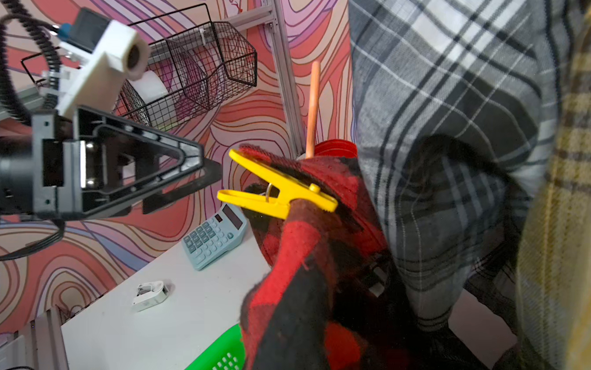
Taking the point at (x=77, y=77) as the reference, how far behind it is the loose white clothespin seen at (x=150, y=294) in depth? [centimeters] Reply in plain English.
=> Along the optical axis, the loose white clothespin seen at (x=150, y=294) is offset behind the point at (x=77, y=77) by 33.9 cm.
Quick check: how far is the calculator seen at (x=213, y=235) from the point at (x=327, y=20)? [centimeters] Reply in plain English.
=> The real-world distance between the calculator seen at (x=213, y=235) and the point at (x=327, y=20) is approximately 53.5 cm.
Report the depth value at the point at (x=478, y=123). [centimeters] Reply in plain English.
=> The point at (x=478, y=123) appears at a camera distance of 10.8 cm.
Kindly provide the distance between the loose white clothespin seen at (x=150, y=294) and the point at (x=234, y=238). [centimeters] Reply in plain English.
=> The point at (x=234, y=238) lies at a distance from the loose white clothespin seen at (x=150, y=294) of about 18.8 cm.
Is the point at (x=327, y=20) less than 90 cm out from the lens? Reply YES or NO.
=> YES.
